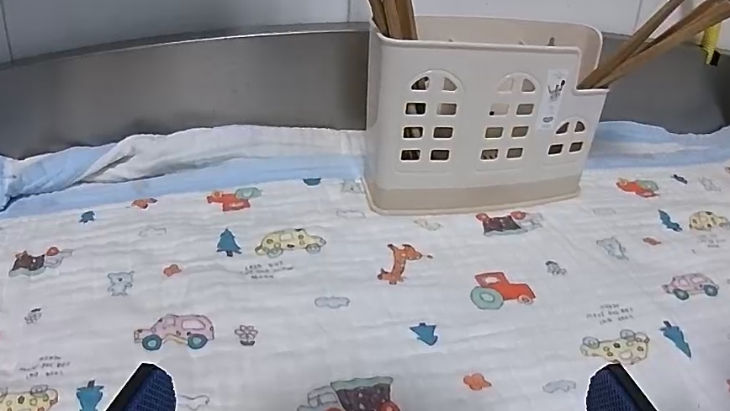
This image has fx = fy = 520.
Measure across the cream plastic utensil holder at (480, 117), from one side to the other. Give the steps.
Physical size: about 15.6 cm
Edge pixels: (483, 210), (488, 18)
Size in the image = sqrt((488 - 483)^2 + (210 - 18)^2) = 192 px
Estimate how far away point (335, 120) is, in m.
0.48
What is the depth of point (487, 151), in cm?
38.9
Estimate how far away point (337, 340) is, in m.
0.30
